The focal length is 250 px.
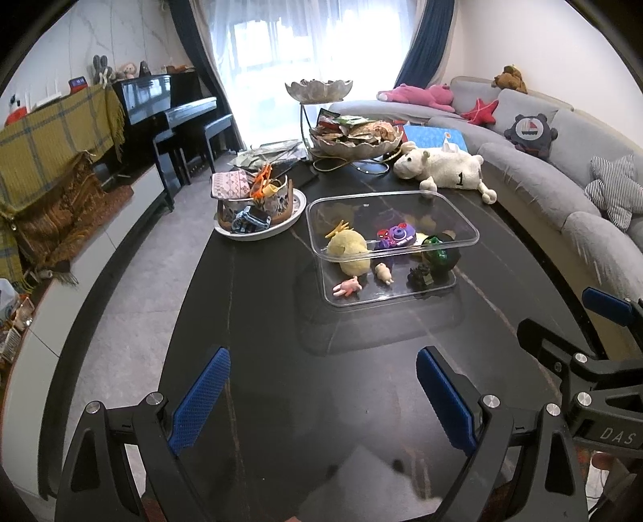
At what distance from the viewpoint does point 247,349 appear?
1.022ft

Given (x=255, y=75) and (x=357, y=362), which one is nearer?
(x=357, y=362)

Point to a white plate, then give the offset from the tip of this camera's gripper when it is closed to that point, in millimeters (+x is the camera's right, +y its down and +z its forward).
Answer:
[295, 204], offset (-60, -203, 413)

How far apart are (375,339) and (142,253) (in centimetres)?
150.8

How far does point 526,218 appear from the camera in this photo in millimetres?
849

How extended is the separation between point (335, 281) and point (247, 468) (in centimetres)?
28.9

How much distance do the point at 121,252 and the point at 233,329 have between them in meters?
1.223

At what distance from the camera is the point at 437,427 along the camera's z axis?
218 millimetres

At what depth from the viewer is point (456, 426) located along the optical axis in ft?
0.199

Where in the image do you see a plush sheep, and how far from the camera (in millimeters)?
(442, 169), 559 millimeters

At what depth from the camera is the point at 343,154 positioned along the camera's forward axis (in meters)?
0.618

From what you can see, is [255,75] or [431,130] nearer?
[431,130]

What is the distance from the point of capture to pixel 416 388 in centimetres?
25.5

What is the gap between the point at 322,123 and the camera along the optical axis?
0.657 metres

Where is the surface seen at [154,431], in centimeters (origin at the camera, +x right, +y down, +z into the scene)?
(-5.1, 4.6, 5.2)

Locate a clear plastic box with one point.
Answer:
(468, 229)

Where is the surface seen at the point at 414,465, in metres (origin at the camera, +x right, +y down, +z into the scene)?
(0.097, 0.195, 0.193)

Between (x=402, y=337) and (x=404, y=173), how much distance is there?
48.1 cm

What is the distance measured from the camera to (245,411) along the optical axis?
251 millimetres

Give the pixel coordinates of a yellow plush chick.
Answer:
[348,248]

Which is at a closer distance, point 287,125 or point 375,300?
point 375,300
